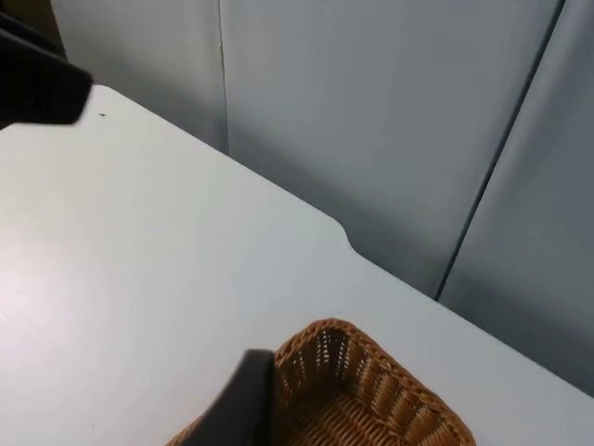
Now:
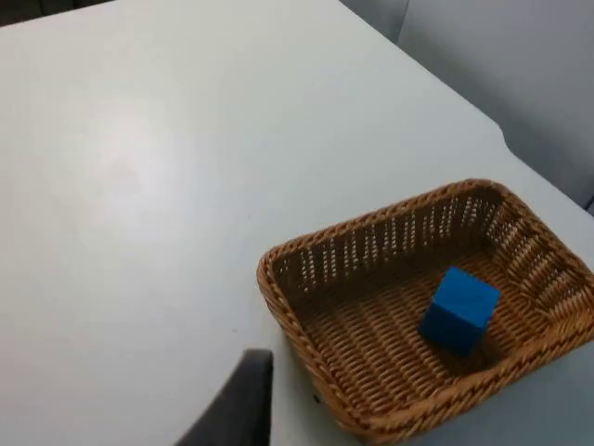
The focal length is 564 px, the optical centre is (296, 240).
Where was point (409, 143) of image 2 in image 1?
[256, 269]
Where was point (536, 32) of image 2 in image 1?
[351, 128]
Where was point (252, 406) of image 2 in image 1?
on the gripper
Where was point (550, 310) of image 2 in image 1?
[418, 445]
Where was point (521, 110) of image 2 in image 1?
[360, 197]
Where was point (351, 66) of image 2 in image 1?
[183, 189]
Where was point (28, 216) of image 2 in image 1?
out of view
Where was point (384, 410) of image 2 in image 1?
out of view
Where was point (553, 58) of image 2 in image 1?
[373, 151]
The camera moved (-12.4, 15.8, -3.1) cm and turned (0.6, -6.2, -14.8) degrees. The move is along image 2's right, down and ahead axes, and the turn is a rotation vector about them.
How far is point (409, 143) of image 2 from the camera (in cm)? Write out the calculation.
In image 1: (256, 269)
Lens distortion: small
With the camera's turn undone = (256, 269) rotated by (-0.6, 6.2, 14.8) degrees = (310, 271)
Parallax in y = 271 − 143 = 128 px
Pixels from centre = 271 − 240 = 31 px
Depth = (focal length × move down − pixels from centre × move ahead) ÷ parallax = (564 × 15.8 − 31 × (-3.1)) ÷ 128 = (8911.2 − (-96.1)) ÷ 128 = 9007.3 ÷ 128 = 70.4 cm
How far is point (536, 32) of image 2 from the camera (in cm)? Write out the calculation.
In image 1: (351, 128)
Lens distortion: small
With the camera's turn undone = (351, 128) rotated by (-0.6, 6.2, 14.8) degrees = (439, 158)
Parallax in y = 158 − 32 = 126 px
Pixels from centre = 158 − 240 = -82 px
Depth = (focal length × move down − pixels from centre × move ahead) ÷ parallax = (564 × 15.8 − (-82) × (-3.1)) ÷ 126 = (8911.2 − 254.2) ÷ 126 = 8657 ÷ 126 = 68.7 cm
